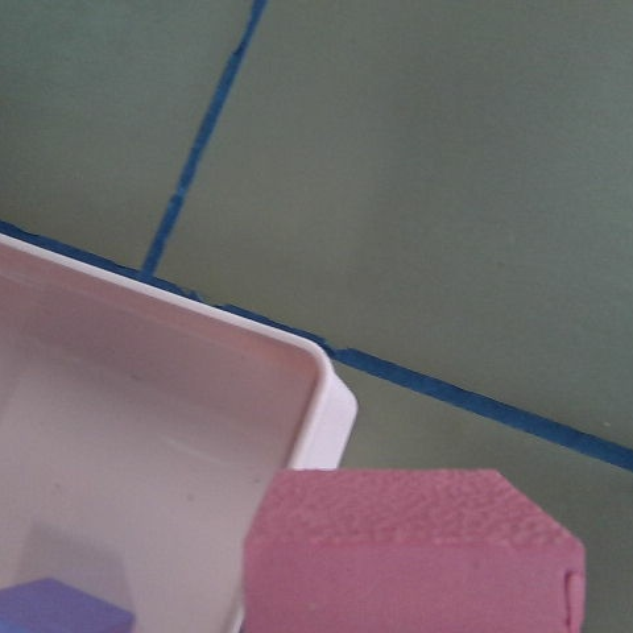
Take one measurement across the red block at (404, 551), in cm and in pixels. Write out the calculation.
True span ≈ 4.2 cm
Opposite edges: (245, 551), (583, 551)
Apparent span = 583 − 245 = 338 px
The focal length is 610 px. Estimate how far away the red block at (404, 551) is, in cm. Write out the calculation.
Depth = focal length × true span / apparent span = 610 × 4.2 / 338 = 7.6 cm
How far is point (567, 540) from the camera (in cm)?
7.5
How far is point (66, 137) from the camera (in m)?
0.422
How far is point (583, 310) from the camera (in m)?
0.316
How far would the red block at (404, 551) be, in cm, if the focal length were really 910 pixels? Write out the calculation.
Depth = focal length × true span / apparent span = 910 × 4.2 / 338 = 11.3 cm
